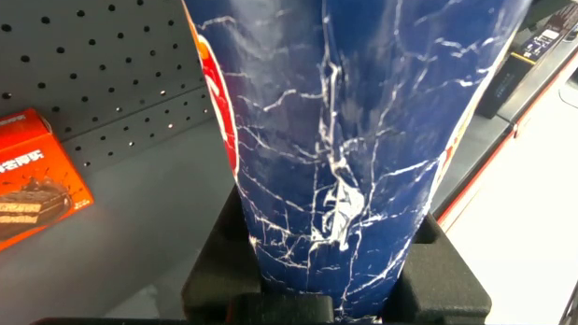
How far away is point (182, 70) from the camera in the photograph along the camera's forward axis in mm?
339

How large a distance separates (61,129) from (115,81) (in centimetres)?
6.5

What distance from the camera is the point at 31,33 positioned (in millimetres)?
228

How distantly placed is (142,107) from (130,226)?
12.4 centimetres

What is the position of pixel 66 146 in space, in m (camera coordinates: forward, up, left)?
(0.295, 0.016, 0.212)

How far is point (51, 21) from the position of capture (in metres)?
0.233

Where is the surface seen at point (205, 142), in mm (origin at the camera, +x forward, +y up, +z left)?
(390, 25, 106)

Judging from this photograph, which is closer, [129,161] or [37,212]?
[37,212]

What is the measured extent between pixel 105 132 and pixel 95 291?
0.153m

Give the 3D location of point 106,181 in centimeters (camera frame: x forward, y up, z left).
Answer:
(32.8, -2.0, 19.4)

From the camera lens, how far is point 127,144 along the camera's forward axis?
1.120 ft

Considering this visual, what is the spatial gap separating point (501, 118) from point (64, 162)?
556 millimetres

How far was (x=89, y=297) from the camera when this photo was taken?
0.253 m

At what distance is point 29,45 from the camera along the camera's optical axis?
231mm

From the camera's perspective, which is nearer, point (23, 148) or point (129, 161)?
point (23, 148)

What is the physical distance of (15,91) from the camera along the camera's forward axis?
0.242m

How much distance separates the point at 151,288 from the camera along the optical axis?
266 millimetres

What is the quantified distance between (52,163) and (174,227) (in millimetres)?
115

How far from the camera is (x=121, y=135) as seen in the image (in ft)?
1.084

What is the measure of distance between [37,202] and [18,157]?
0.050m
